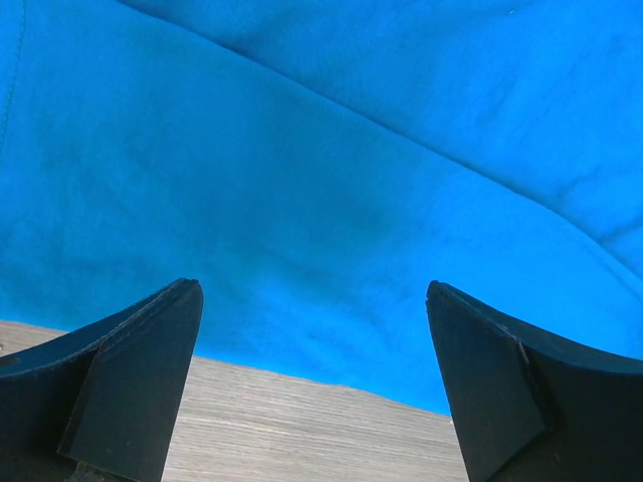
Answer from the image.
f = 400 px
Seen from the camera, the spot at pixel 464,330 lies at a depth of 11 centimeters.
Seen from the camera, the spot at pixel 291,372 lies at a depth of 19 centimeters.
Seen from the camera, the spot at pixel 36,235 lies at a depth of 15 centimeters.
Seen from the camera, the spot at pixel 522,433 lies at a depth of 8 centimeters.
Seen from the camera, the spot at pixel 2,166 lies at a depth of 14 centimeters.
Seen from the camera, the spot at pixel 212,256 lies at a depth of 17 centimeters.
